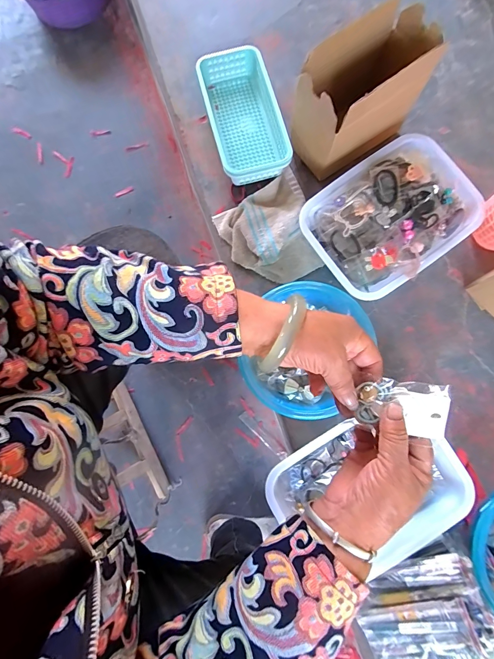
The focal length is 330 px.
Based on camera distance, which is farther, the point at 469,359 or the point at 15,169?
the point at 15,169

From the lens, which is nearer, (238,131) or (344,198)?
(344,198)

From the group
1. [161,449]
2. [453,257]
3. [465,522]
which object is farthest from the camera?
[161,449]

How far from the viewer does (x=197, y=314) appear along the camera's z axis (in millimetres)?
271

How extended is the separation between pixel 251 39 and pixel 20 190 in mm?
679

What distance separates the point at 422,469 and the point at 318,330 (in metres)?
0.151

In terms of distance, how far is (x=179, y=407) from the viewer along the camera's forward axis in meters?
0.787

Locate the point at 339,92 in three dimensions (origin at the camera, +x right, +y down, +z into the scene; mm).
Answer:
(166, -426, 614)

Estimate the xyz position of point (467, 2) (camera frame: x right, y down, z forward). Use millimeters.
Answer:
(469, -697, 734)

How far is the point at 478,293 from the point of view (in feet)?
1.987

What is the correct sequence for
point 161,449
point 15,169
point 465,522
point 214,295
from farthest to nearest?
point 15,169, point 161,449, point 465,522, point 214,295

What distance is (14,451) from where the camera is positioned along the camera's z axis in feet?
0.647

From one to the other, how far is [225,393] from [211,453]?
0.463 feet

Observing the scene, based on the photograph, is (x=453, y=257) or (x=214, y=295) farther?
(x=453, y=257)

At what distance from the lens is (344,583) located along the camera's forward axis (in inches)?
9.67

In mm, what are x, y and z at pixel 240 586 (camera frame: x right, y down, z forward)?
(-6, 218, 276)

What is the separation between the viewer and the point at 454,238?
0.582 meters

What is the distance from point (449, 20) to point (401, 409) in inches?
35.05

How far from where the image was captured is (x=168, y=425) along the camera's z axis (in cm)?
78.2

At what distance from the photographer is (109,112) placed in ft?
2.959

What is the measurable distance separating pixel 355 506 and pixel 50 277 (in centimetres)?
30.9

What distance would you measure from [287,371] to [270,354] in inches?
12.37

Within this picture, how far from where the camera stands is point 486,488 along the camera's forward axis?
57.8 cm
